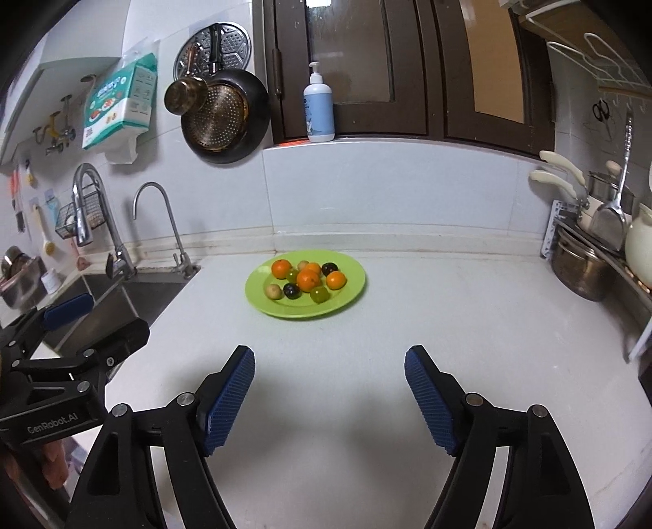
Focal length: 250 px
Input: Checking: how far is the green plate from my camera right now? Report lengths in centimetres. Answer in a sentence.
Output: The depth at the green plate is 41.2 cm.
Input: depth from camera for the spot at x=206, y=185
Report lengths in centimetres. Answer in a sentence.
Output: The depth of the spot at x=206, y=185 is 53.9 cm.
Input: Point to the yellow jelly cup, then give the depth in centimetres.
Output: I'd need a view that shows the yellow jelly cup, and this one doesn't.
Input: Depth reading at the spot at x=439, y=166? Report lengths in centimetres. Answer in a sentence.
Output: In this image, the depth of the spot at x=439, y=166 is roughly 46.1 cm.
